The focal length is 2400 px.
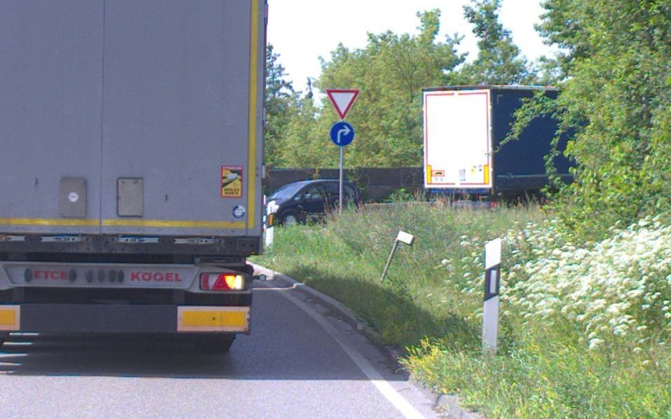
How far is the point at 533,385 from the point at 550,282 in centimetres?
1015

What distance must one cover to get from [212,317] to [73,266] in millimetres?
3614

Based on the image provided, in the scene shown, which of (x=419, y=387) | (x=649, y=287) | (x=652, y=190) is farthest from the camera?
(x=652, y=190)

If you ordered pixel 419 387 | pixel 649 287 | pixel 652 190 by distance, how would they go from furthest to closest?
pixel 652 190
pixel 649 287
pixel 419 387

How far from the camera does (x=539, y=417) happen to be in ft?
45.4

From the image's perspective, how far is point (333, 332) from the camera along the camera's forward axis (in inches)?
993

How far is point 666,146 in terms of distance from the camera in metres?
33.5

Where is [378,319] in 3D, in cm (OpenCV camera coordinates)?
(45, 112, 2456)

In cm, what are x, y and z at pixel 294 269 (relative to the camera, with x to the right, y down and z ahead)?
(-61, 90, 3638)

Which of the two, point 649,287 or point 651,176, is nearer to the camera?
point 649,287

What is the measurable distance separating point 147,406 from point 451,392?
2120 mm

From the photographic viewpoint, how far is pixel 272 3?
18250mm

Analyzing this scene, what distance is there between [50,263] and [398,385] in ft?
12.4

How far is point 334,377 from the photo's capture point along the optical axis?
18.9m

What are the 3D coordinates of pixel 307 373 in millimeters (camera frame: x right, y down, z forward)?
(-229, 1338, 19734)

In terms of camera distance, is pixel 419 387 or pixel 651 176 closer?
pixel 419 387

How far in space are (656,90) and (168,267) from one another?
1337cm

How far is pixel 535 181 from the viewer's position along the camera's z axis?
2698 inches

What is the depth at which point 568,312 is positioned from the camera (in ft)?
79.1

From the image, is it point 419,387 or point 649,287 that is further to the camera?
point 649,287

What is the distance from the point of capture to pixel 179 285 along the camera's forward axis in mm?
18728

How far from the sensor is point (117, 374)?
62.9ft

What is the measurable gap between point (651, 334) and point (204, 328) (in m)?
4.84
